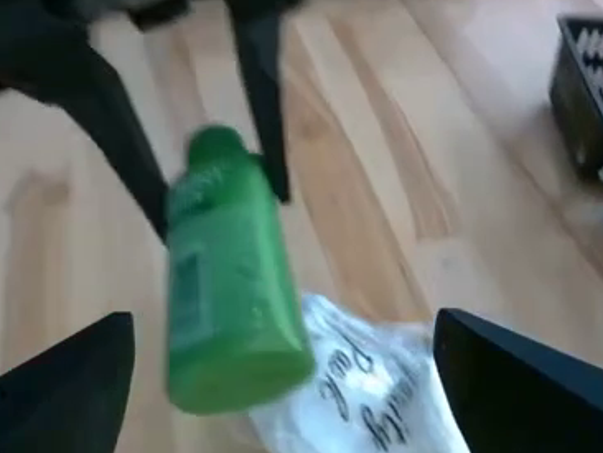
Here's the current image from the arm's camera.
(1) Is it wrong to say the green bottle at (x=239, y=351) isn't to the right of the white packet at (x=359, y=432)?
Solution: no
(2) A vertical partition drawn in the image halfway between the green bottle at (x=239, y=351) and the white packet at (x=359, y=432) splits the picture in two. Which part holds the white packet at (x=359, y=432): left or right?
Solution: right
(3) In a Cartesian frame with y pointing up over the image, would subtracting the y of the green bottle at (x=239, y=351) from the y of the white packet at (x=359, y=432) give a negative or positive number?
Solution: negative
